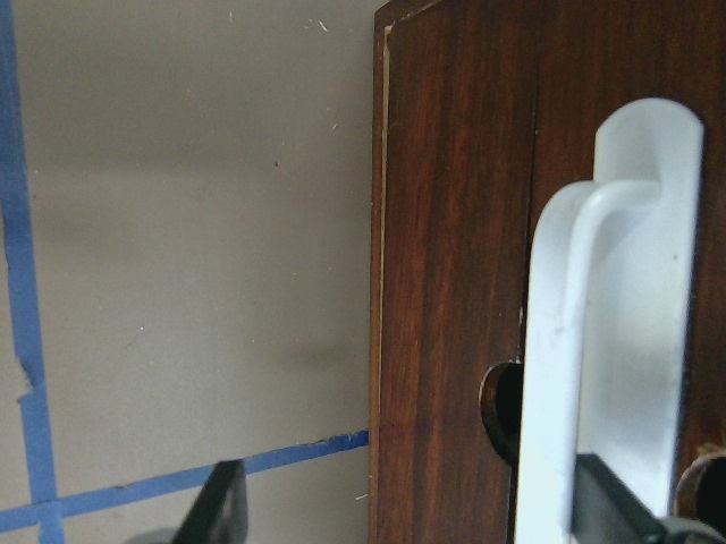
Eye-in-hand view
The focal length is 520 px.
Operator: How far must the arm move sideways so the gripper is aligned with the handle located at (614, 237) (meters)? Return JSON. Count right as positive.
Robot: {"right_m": 0.056}
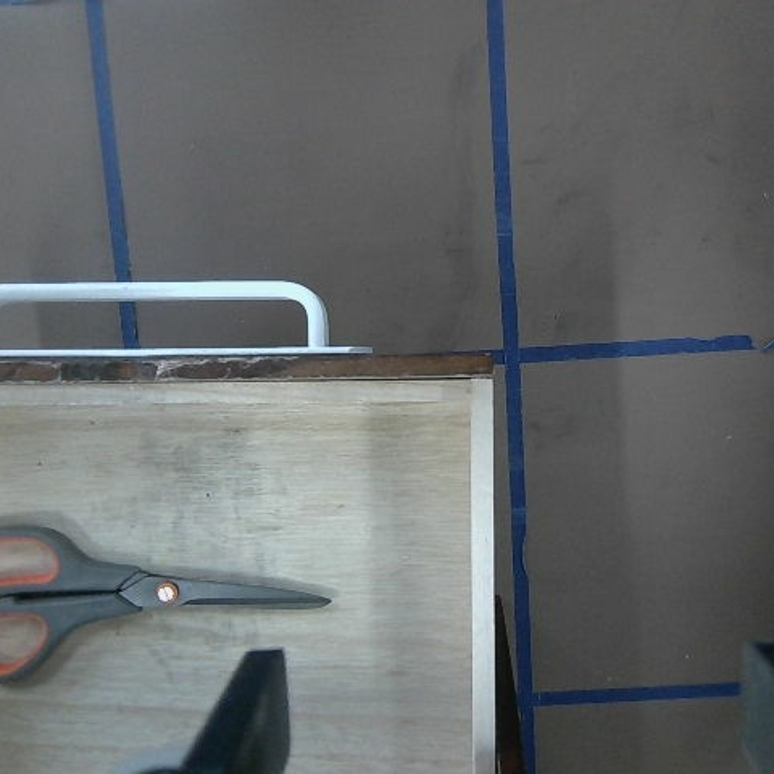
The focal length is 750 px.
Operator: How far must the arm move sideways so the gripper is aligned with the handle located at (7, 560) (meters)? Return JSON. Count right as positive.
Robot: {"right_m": -0.234}
